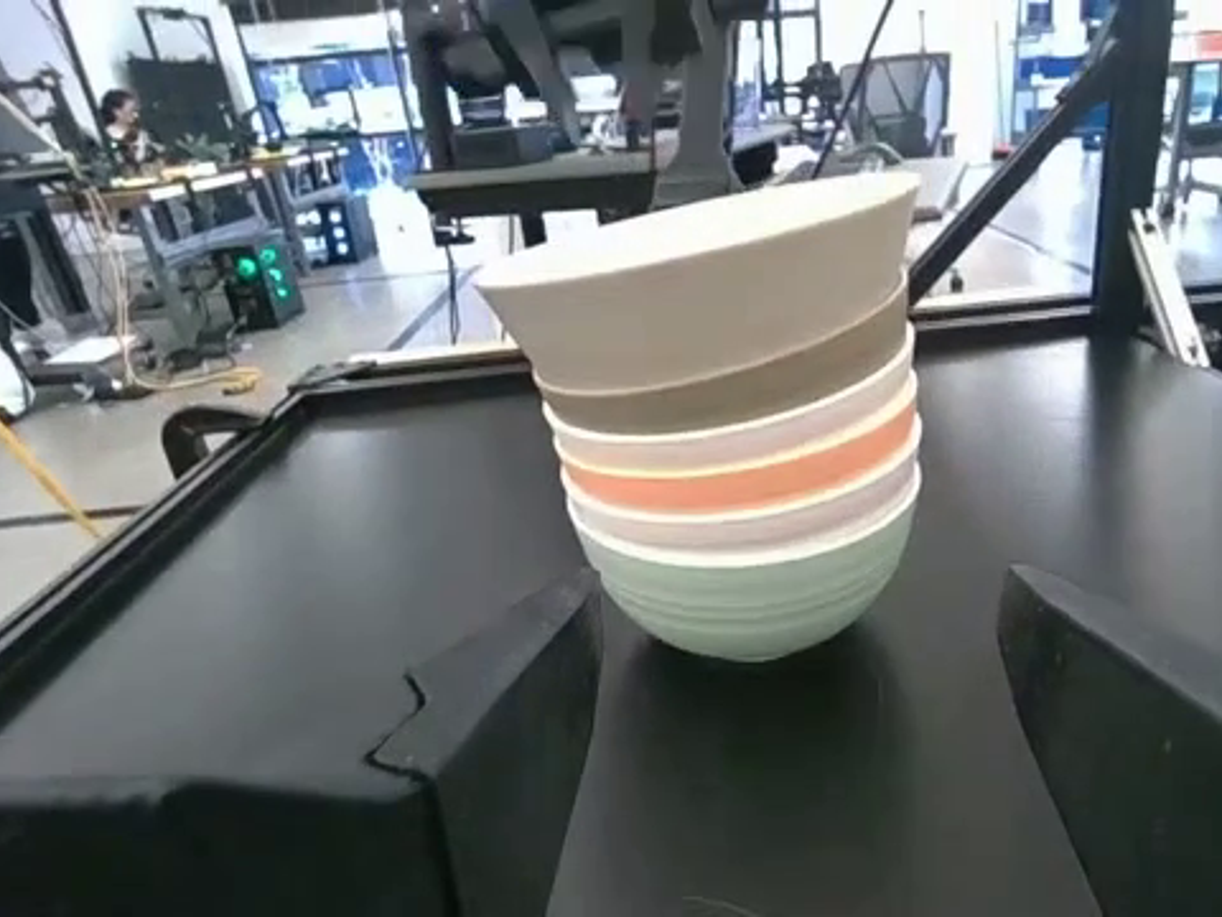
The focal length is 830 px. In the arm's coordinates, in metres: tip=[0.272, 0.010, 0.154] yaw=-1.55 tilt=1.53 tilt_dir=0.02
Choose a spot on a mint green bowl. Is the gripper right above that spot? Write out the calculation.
Mint green bowl: at (739, 584)
Spot straight below the gripper: below the picture
Gap right in the picture ≈ -0.015 m
Gap up in the picture ≈ 0.155 m
Picture right, in the arm's axes = (cos(yaw), sin(yaw)) = (cos(-1.55), sin(-1.55)) = (0.021, -1.000)
Picture up, in the arm's axes = (-sin(yaw), cos(yaw)) = (1.000, 0.021)
Move = gap right · picture right + gap up · picture up = -0.015 · (0.021, -1.000) + 0.155 · (1.000, 0.021) = (0.155, 0.018) m
Target = tip + move = (0.272, 0.010) + (0.155, 0.018) = (0.427, 0.028) m
Distance to move = √(0.155² + 0.018²) = 0.156 m
Lined up (within 0.02 m)? 0.156 ≥ 0.02, so no
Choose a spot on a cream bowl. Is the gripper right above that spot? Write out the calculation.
Cream bowl: at (693, 268)
Spot straight below the gripper: below the picture
Gap right in the picture ≈ -0.018 m
Gap up in the picture ≈ 0.148 m
Picture right, in the arm's axes = (cos(yaw), sin(yaw)) = (cos(-1.55), sin(-1.55)) = (0.021, -1.000)
Picture up, in the arm's axes = (-sin(yaw), cos(yaw)) = (1.000, 0.021)
Move = gap right · picture right + gap up · picture up = -0.018 · (0.021, -1.000) + 0.148 · (1.000, 0.021) = (0.148, 0.021) m
Target = tip + move = (0.272, 0.010) + (0.148, 0.021) = (0.420, 0.031) m
Distance to move = √(0.148² + 0.021²) = 0.149 m
Lined up (within 0.02 m)? 0.149 ≥ 0.02, so no
